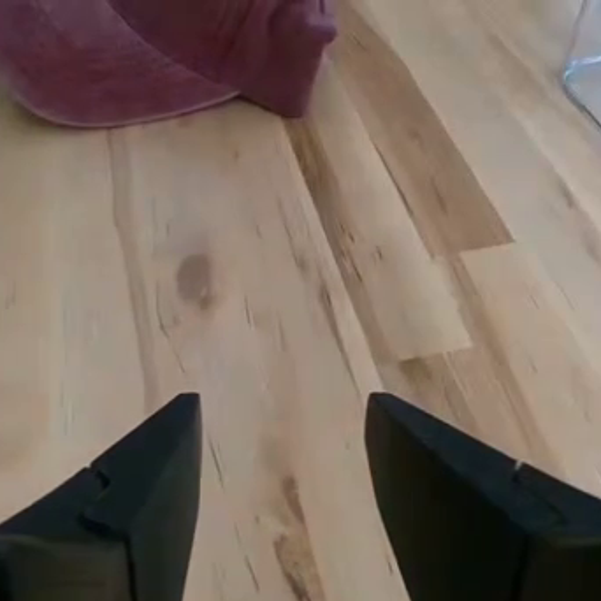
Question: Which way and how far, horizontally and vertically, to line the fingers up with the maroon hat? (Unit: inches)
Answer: 3.3 inches left, 3.0 inches up

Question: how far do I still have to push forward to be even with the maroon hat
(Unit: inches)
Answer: 9.5 inches

